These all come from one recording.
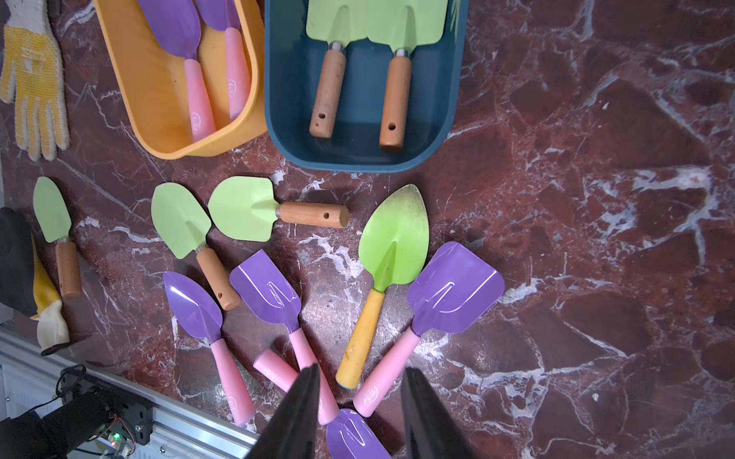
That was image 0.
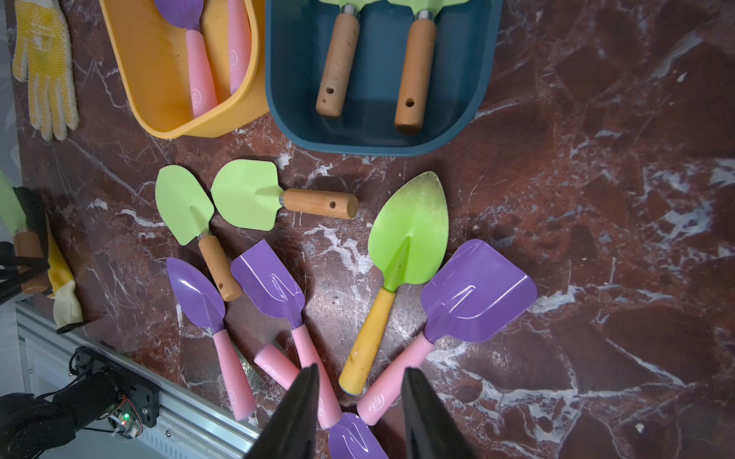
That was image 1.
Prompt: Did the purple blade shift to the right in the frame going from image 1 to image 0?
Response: yes

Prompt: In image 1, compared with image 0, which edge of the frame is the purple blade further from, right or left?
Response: right

